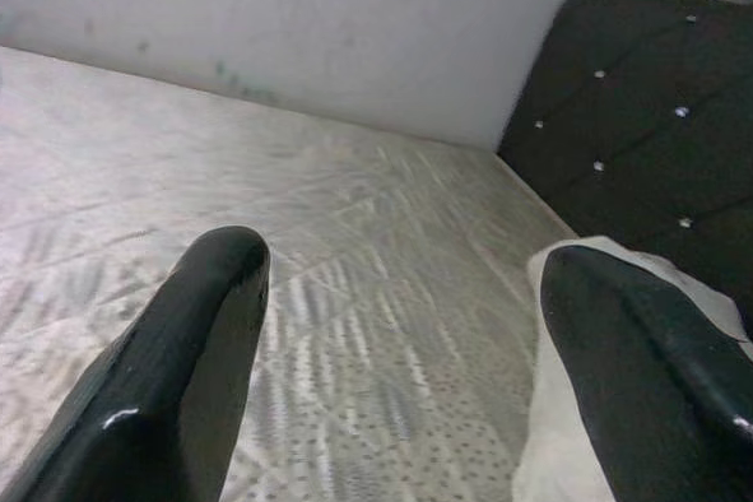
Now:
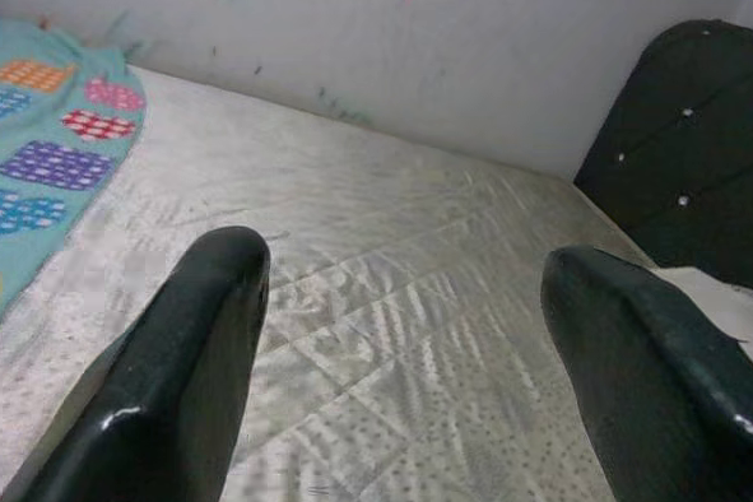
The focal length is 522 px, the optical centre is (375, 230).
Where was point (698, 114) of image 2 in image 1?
[609, 75]
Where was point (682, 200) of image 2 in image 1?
[597, 166]
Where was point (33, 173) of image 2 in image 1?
out of view
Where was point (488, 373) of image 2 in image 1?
[373, 373]
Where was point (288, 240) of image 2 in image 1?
[154, 236]
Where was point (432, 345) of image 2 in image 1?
[310, 347]
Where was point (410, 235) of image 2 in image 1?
[304, 220]
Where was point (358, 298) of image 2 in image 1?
hidden
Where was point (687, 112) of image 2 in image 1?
[599, 74]
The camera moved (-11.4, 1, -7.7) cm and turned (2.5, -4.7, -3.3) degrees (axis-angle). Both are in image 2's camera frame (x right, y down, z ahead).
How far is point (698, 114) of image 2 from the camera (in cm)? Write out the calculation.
Same point in image 1: (609, 75)
Lens distortion: small
With the camera's turn undone = (609, 75) rotated by (-2.5, 4.7, 3.3) degrees = (668, 109)
Shift in x = 668 - 698 = -30 px
Pixels from centre = 668 - 375 = 293 px
Depth = (focal length * move right - pixels from centre * move ahead) / shift = (522 * (-11.4) - 293 * (-7.7)) / (-30) = (-5950.8 - (-2256.1)) / (-30) = -3694.7 / (-30) = 123.2 cm
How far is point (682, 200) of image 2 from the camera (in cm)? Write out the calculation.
Same point in image 1: (597, 166)
Lens distortion: small
With the camera's turn undone = (597, 166) rotated by (-2.5, 4.7, 3.3) degrees = (651, 202)
Shift in x = 651 - 682 = -31 px
Pixels from centre = 651 - 375 = 276 px
Depth = (focal length * move right - pixels from centre * move ahead) / shift = (522 * (-11.4) - 276 * (-7.7)) / (-31) = (-5950.8 - (-2125.2)) / (-31) = -3825.6 / (-31) = 123.4 cm
